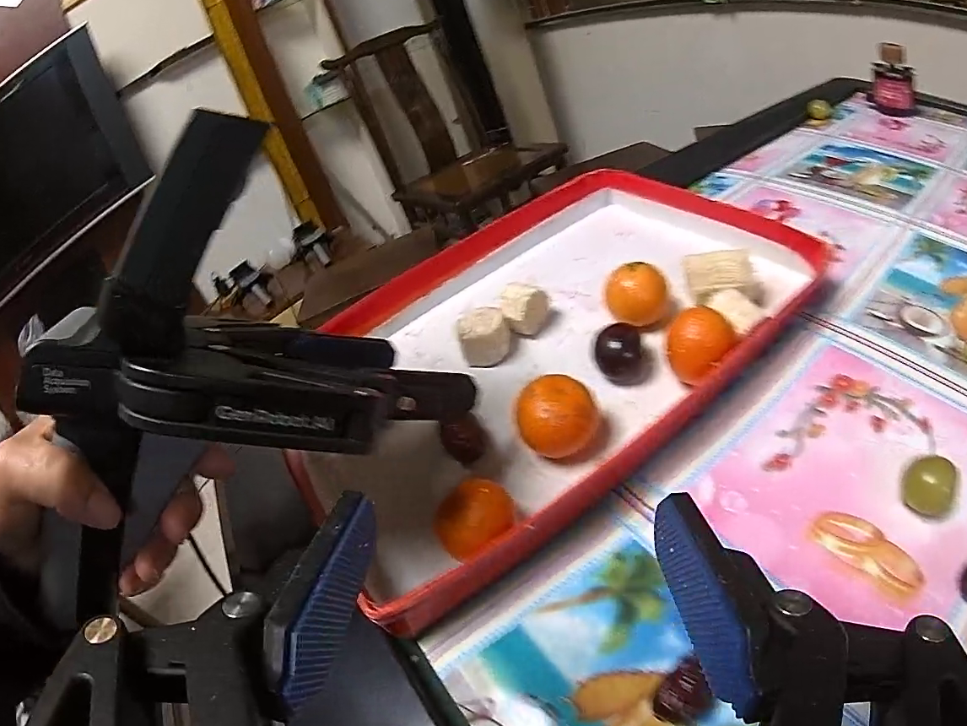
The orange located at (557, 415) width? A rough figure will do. 3 cm
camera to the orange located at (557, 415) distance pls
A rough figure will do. 21 cm
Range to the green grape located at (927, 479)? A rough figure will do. 15 cm
